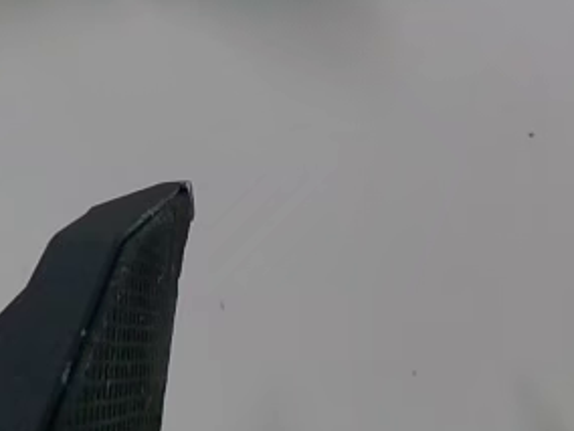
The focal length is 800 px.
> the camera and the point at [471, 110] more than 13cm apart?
Yep.
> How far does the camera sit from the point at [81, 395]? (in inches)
2.6in.
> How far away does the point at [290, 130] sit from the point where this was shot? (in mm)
255mm.
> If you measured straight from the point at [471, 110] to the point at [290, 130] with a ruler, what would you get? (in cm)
6.3cm.
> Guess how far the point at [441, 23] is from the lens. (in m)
0.290m.
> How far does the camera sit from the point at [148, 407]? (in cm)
8.4cm.
